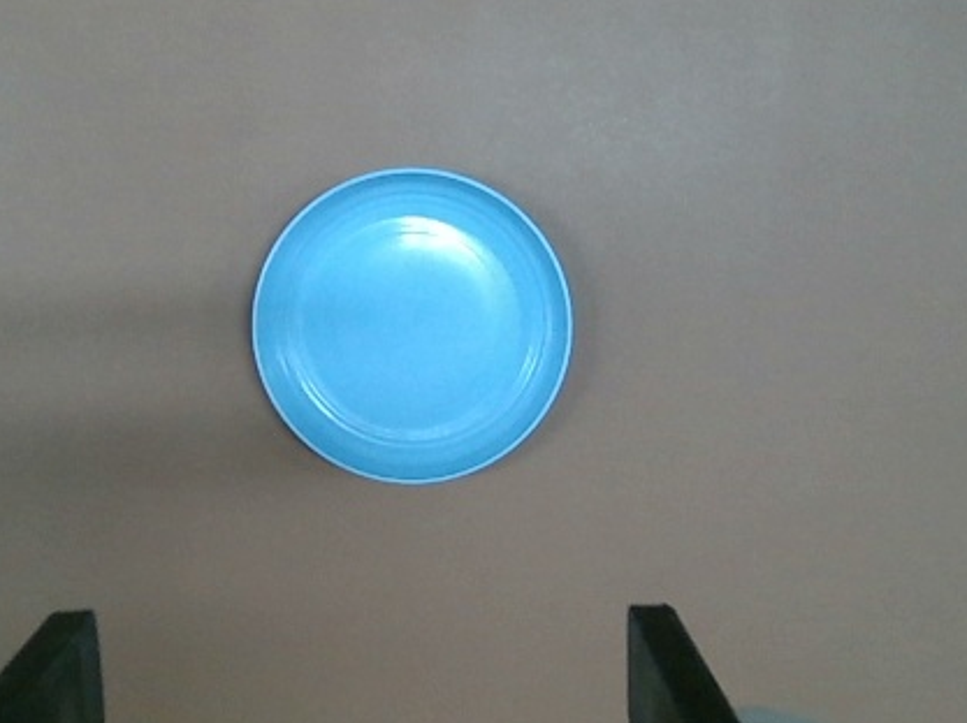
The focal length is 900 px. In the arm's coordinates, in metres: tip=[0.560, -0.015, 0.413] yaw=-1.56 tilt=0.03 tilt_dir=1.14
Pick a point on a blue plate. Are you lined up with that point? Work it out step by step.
Blue plate: pixel (411, 295)
Spot straight below the gripper: (420, 321)
Gap right in the image ≈ -0.005 m
Gap up in the image ≈ 0.016 m
Image right, in the arm's axes = (cos(yaw), sin(yaw)) = (cos(-1.56), sin(-1.56)) = (0.011, -1.000)
Image up, in the arm's axes = (-sin(yaw), cos(yaw)) = (1.000, 0.011)
Move = gap right × image right + gap up × image up = -0.005 × (0.011, -1.000) + 0.016 × (1.000, 0.011) = (0.016, 0.005) m
New position = tip + move = (0.560, -0.015) + (0.016, 0.005) = (0.576, -0.010) m
Distance to move = √(0.016² + 0.005²) = 0.017 m
Lined up (within 0.02 m)? 0.017 < 0.02, so yes
